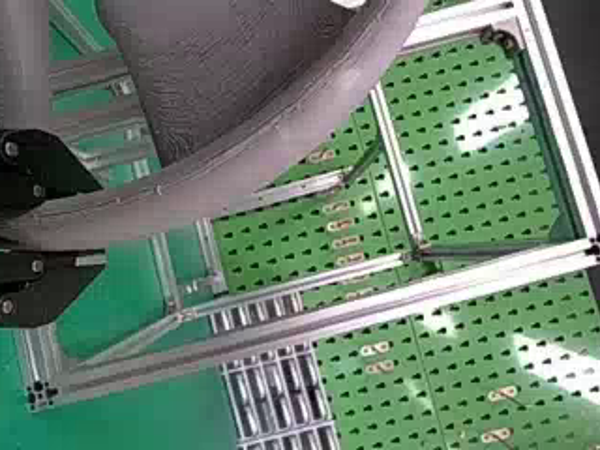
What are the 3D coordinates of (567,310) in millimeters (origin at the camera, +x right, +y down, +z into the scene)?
(728, 235, 1158)

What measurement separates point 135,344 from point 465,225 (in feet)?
3.21

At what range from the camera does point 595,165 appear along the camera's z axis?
49.34 inches

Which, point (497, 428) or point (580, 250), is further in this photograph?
point (497, 428)

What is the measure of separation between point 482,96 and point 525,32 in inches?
38.35

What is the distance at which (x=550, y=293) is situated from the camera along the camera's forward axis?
115.9cm

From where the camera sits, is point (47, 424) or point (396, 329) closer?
point (47, 424)

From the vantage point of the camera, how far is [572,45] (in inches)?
50.45

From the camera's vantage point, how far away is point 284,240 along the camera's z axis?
1127mm

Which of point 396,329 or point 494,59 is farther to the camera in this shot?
point 494,59

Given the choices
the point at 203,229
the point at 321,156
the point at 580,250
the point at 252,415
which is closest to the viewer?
the point at 580,250

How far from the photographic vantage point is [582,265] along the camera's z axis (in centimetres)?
30.3

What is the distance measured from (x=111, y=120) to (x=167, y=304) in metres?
0.41

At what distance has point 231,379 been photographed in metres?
0.94

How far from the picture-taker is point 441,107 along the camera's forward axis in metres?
1.18

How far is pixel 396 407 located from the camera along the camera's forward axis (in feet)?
3.64

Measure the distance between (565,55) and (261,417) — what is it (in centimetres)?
135.0

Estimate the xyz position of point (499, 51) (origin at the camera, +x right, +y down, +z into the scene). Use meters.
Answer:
(0.569, -0.498, 1.205)

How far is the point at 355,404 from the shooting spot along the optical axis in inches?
43.41

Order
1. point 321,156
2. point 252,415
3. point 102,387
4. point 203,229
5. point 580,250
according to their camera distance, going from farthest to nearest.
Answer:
point 321,156, point 203,229, point 252,415, point 580,250, point 102,387

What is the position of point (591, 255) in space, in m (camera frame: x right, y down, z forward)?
(0.207, 0.022, 0.303)

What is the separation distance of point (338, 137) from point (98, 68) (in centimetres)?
90.7

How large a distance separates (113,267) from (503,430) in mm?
1119
